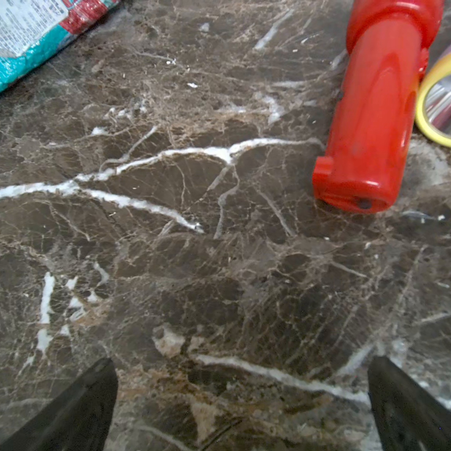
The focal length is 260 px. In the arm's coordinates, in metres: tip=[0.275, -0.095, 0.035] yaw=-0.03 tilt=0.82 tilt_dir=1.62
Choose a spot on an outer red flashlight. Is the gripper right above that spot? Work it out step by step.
Outer red flashlight: pixel (393, 27)
Where the gripper would land: (246, 363)
Gap right in the picture ~ 0.076 m
Gap up in the picture ~ 0.143 m
Picture right, in the arm's axes = (cos(yaw), sin(yaw)) = (cos(-0.03), sin(-0.03)) = (1.000, -0.030)
Picture up, in the arm's axes = (-sin(yaw), cos(yaw)) = (0.030, 1.000)
Move = gap right * picture right + gap up * picture up = 0.076 * (1.000, -0.030) + 0.143 * (0.030, 1.000) = (0.080, 0.141) m
New position = tip + move = (0.275, -0.095) + (0.080, 0.141) = (0.355, 0.046) m
Distance to move = sqrt(0.080**2 + 0.141**2) = 0.162 m
Lined up (within 0.02 m)? 0.162 >= 0.02, so no
